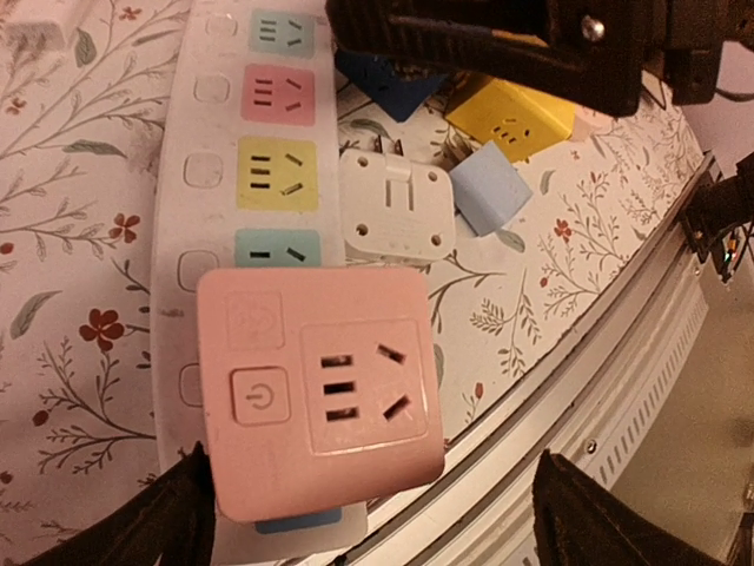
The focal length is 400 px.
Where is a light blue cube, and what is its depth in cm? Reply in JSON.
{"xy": [488, 192], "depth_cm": 20.8}
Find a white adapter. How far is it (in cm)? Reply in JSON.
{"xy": [395, 206], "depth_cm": 19.3}
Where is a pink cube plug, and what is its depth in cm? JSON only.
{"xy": [317, 389], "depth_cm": 8.8}
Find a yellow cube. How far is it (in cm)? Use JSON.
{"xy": [513, 119], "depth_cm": 21.4}
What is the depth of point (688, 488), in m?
0.284
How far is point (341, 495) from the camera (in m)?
0.084
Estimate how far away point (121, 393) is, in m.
0.142
